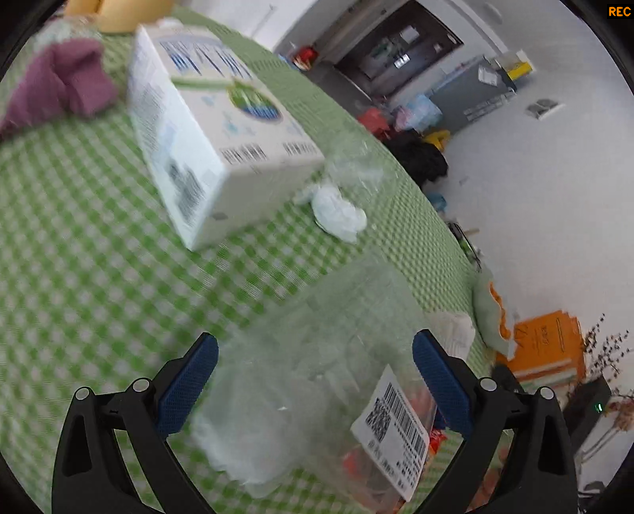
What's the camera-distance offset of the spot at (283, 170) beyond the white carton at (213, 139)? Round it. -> Around 3 cm, I think.
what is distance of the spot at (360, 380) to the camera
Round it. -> About 17 cm from the camera.
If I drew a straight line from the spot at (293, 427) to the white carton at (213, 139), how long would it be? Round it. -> About 16 cm apart.
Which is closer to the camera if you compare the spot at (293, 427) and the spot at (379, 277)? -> The spot at (293, 427) is closest.
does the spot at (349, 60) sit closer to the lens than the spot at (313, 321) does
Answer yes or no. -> No.
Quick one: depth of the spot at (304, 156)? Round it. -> 12 cm or so.
